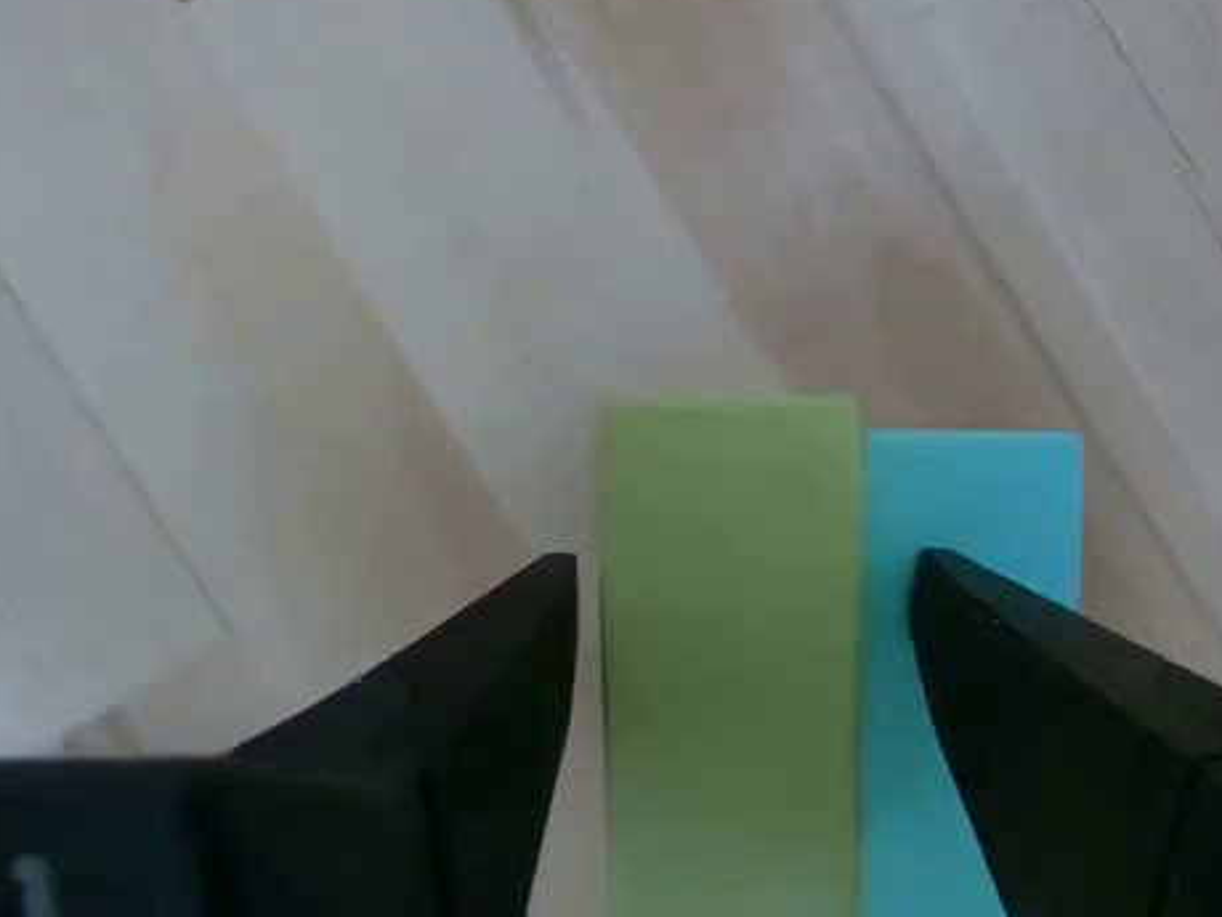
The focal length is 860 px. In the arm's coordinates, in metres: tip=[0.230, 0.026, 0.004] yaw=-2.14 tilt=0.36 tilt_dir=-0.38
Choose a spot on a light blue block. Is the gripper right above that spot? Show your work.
Light blue block: pixel (978, 503)
Going straight down, the gripper lands at: (754, 593)
Offset right in the picture ≈ 0.027 m
Offset up in the picture ≈ 0.011 m
Picture right, in the arm's axes = (cos(yaw), sin(yaw)) = (cos(-2.14), sin(-2.14)) = (-0.539, -0.842)
Picture up, in the arm's axes = (-sin(yaw), cos(yaw)) = (0.842, -0.539)
Move = offset right × picture right + offset up × picture up = 0.027 × (-0.539, -0.842) + 0.011 × (0.842, -0.539) = (-0.005, -0.029) m
Target = tip + move = (0.230, 0.026) + (-0.005, -0.029) = (0.225, -0.003) m
Length of the move = √((-0.005)² + (-0.029)²) = 0.029 m
Lined up (within 0.02 m)? 0.029 ≥ 0.02, so no
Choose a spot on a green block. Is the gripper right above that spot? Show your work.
Green block: pixel (731, 599)
Going straight down, the gripper lands at: (754, 593)
Offset right in the picture ≈ -0.003 m
Offset up in the picture ≈ 0.001 m
Picture right, in the arm's axes = (cos(yaw), sin(yaw)) = (cos(-2.14), sin(-2.14)) = (-0.539, -0.842)
Picture up, in the arm's axes = (-sin(yaw), cos(yaw)) = (0.842, -0.539)
Move = offset right × picture right + offset up × picture up = -0.003 × (-0.539, -0.842) + 0.001 × (0.842, -0.539) = (0.002, 0.002) m
Target = tip + move = (0.230, 0.026) + (0.002, 0.002) = (0.232, 0.028) m
Length of the move = √(0.002² + 0.002²) = 0.003 m
Lined up (within 0.02 m)? 0.003 < 0.02, so yes
